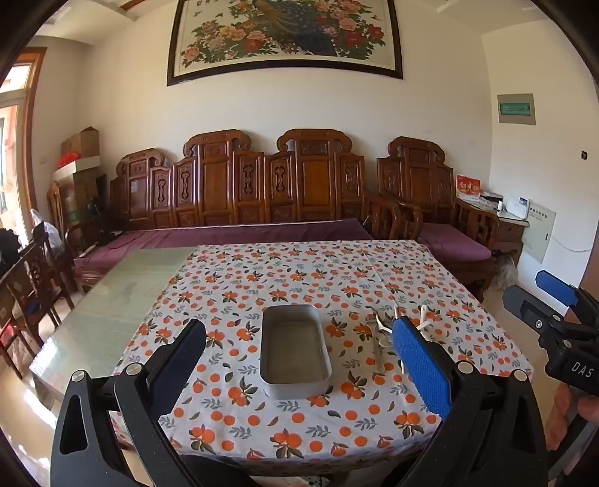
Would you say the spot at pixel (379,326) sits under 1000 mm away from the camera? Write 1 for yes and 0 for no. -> 1
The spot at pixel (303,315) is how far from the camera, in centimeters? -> 52.2 cm.
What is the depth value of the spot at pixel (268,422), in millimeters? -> 307 mm.
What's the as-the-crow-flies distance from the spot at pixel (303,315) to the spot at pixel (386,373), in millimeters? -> 231 mm.
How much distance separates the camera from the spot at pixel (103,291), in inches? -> 24.0 in.
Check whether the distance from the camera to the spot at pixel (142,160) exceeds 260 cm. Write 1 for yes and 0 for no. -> 0
